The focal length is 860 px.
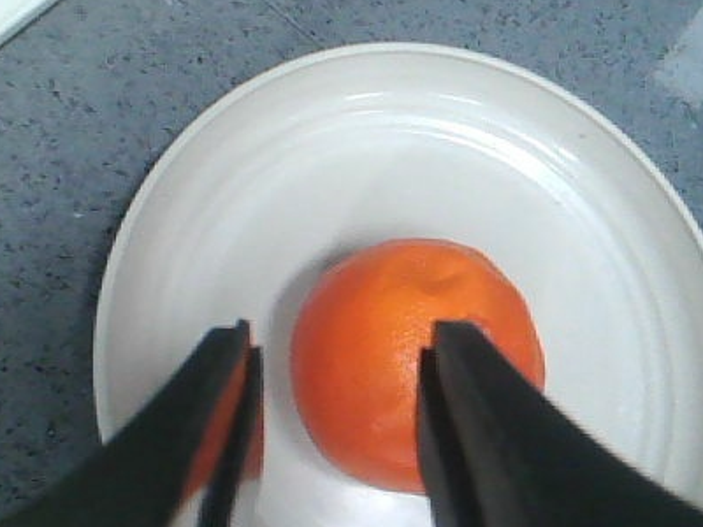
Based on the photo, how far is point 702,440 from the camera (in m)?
0.28

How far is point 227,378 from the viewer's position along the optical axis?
102 millimetres

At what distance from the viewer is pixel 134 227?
0.24m

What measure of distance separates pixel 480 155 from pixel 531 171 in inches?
0.75

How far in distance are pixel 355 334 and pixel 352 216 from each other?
73mm

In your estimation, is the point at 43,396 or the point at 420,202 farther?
the point at 420,202

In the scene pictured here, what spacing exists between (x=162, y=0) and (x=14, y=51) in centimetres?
5.3

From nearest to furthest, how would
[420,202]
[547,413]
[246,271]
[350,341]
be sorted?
1. [547,413]
2. [350,341]
3. [246,271]
4. [420,202]

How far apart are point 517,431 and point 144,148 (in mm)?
216

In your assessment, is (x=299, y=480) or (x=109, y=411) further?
(x=299, y=480)

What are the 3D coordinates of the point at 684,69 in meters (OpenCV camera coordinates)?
(0.132, -0.077, 0.340)

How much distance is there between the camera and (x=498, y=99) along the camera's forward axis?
293mm

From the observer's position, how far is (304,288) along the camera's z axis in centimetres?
28.2

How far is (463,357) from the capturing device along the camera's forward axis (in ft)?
0.36

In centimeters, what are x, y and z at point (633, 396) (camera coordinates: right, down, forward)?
(9.4, 4.4, 29.5)

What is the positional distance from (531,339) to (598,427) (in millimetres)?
69

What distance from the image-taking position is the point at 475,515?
9.5 cm

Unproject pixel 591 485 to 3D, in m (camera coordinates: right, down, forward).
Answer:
(0.021, 0.019, 0.079)

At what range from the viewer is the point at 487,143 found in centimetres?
30.1

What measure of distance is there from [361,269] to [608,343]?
109mm

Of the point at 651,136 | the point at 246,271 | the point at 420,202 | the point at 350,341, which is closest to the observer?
the point at 350,341

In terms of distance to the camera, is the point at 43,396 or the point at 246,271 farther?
the point at 246,271

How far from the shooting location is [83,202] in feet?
0.89
